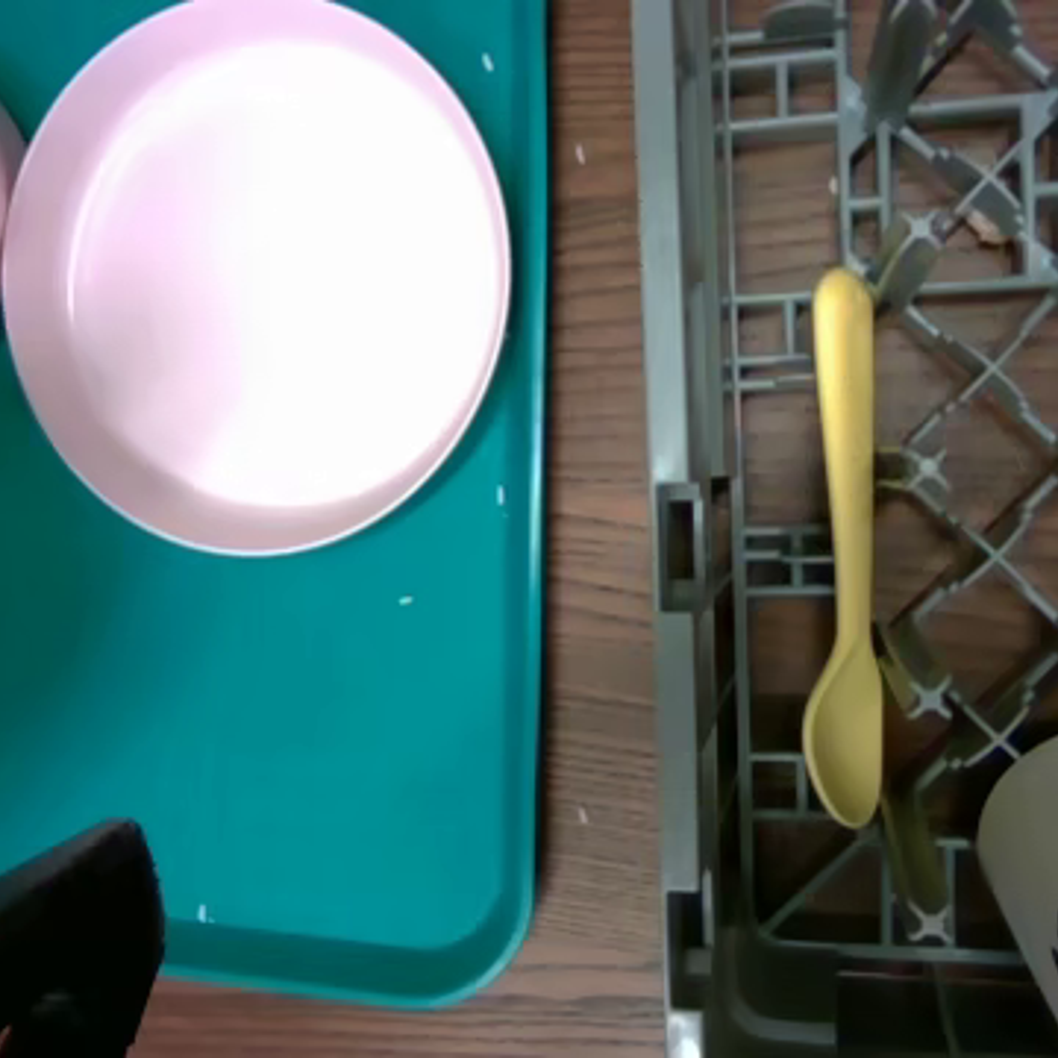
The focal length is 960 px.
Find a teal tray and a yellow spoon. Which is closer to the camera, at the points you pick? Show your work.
Teal tray: at (260, 703), depth ≈ 35.0 cm
Yellow spoon: at (841, 730), depth ≈ 26.0 cm
Depths: 26.0 < 35.0
Closer to the camera: yellow spoon
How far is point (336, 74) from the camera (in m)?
0.322
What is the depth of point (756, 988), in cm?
27.3
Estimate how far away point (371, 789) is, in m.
0.344
